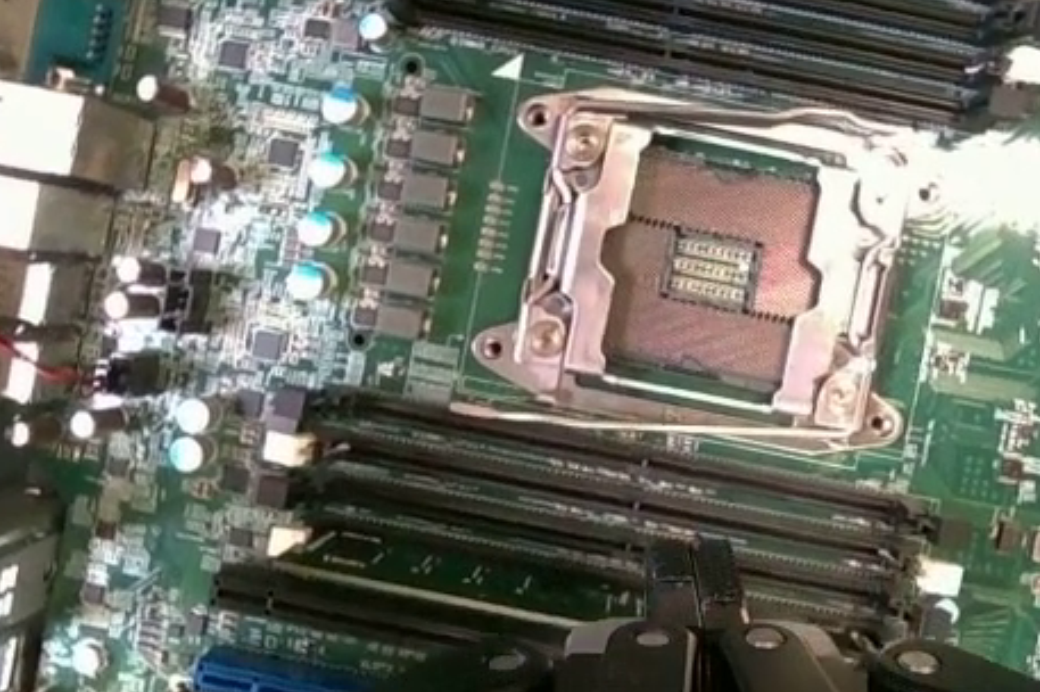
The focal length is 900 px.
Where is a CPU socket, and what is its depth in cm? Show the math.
Location: (704, 297)
Edge pixels: (532, 252), (886, 283)
Size in the image = sqrt((886 - 532)^2 + (283 - 252)^2) = 355 px
True size ≈ 8.2 cm
Distance = focal length * true size / size in the image = 900 * 8.2 / 355 = 20.8 cm
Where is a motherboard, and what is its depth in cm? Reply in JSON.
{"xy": [583, 208], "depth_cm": 20.3}
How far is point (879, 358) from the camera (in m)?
0.209
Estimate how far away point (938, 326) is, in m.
0.210
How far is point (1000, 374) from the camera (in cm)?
21.0
